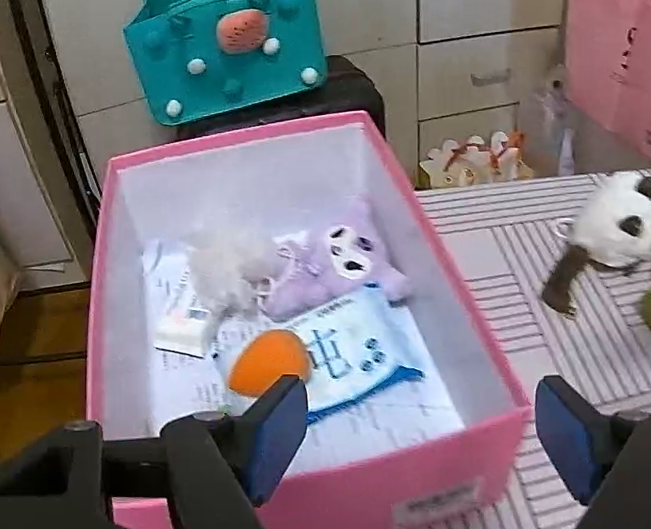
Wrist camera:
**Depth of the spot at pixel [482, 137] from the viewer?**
About 137.9 cm

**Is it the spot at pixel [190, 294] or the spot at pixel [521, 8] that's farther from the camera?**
The spot at pixel [521, 8]

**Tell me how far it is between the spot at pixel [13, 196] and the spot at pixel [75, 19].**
About 50.9 cm

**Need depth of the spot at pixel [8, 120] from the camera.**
About 115.9 cm

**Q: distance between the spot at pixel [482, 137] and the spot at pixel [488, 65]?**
About 19.3 cm

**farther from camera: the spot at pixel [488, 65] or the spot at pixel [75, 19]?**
The spot at pixel [488, 65]

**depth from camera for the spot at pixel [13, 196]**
About 128.0 cm

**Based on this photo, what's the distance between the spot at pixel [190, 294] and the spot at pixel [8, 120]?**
About 99.1 cm

